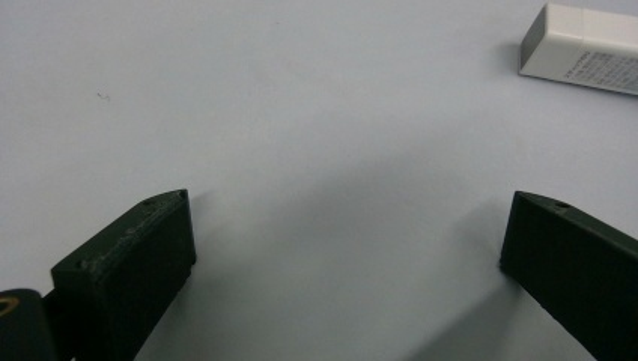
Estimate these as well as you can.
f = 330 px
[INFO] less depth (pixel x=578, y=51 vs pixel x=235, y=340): Pixel x=235, y=340.
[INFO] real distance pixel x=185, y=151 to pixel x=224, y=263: 5 centimeters.
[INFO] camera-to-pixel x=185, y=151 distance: 12 centimeters.
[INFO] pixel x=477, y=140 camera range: 12 centimeters.
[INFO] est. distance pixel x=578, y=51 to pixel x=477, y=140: 5 centimeters.
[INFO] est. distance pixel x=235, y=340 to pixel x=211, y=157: 6 centimeters.
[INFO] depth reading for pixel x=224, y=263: 10 centimeters.
